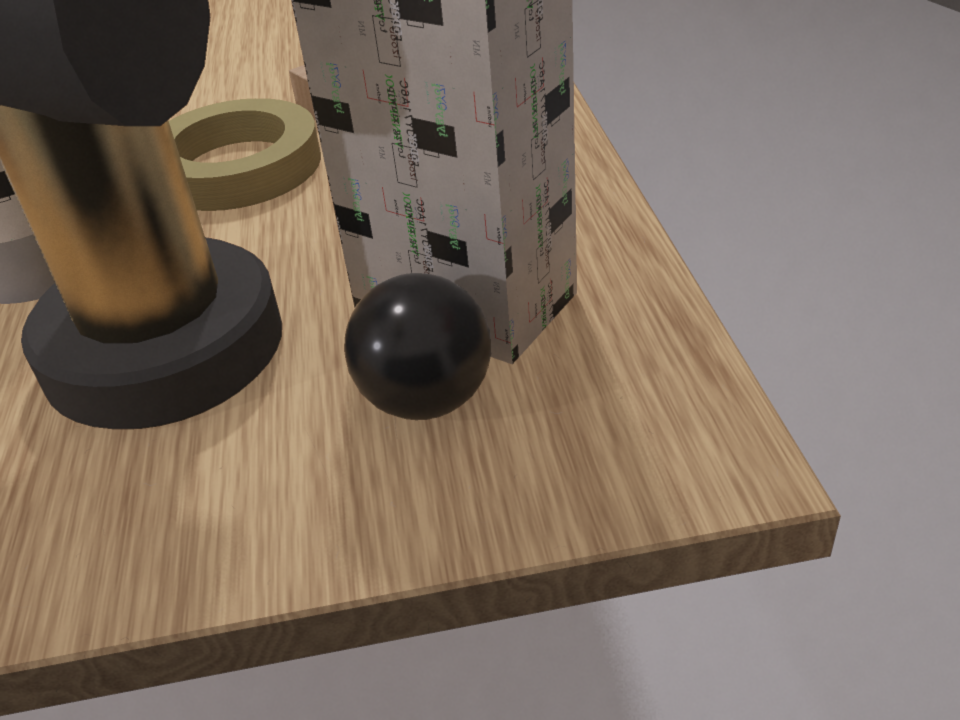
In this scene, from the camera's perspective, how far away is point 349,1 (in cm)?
38.5

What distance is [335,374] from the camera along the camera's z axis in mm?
469

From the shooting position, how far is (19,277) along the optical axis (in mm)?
531

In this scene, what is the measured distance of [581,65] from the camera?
8.857 ft

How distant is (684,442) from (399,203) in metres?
0.170

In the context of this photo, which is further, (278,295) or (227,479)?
(278,295)

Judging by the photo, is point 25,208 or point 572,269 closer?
point 25,208

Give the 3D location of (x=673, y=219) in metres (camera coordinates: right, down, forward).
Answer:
(0.419, -0.304, 2.034)

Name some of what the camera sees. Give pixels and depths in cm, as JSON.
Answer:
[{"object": "ball", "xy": [417, 346], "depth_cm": 39.4}]

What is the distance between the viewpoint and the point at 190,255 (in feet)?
1.450

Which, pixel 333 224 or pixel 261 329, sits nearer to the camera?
pixel 261 329

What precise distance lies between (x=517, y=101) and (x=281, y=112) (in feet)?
1.026

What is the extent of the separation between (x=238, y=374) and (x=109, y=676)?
0.149 m

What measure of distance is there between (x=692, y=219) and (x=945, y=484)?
824mm

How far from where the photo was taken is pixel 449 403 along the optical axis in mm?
411

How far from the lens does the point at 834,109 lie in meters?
2.367

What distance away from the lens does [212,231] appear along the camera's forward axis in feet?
1.921

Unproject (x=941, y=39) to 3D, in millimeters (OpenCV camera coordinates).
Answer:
(1297, -901, 2640)
